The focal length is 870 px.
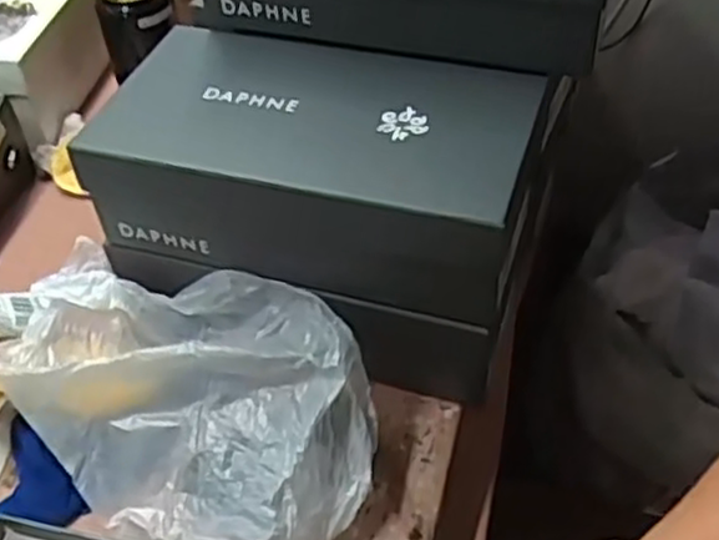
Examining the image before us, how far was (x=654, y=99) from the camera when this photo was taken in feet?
3.40

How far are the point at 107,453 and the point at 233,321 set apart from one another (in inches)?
4.90

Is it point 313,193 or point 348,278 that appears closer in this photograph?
point 313,193

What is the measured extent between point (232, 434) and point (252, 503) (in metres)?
0.05

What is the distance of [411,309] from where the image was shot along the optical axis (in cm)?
58.9

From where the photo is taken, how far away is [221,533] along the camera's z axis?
0.55 metres

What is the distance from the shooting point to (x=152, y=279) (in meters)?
0.66

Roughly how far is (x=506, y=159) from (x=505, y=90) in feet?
0.27

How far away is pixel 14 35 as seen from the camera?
32.00 inches

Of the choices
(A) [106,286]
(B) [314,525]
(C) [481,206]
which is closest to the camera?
(C) [481,206]

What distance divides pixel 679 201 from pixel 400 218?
1.932 feet

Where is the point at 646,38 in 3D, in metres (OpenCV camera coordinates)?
(0.333, -0.270, 0.995)

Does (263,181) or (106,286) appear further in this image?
(106,286)

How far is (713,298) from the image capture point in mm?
805

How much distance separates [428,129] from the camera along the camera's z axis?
56.8 centimetres

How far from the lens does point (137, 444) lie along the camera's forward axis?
0.59m

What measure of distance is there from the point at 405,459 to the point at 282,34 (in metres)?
0.33

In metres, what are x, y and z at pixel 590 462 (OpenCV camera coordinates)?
(0.248, 0.205, 0.949)

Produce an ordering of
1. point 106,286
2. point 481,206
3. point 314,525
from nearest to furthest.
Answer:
point 481,206
point 314,525
point 106,286

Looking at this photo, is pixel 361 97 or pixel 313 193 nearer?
pixel 313 193

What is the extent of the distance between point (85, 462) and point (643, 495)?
1.890 feet

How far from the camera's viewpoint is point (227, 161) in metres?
0.55

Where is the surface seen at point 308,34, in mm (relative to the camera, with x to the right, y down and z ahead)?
(-38, -175, 636)
